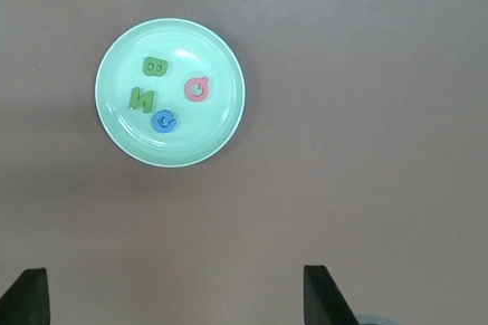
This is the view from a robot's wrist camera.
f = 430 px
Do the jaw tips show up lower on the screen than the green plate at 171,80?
yes
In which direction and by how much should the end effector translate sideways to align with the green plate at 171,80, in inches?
1.2 to the left
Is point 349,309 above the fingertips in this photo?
no
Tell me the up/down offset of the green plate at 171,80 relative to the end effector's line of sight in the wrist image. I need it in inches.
2.3 up
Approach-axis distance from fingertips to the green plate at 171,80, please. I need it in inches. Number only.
17.1
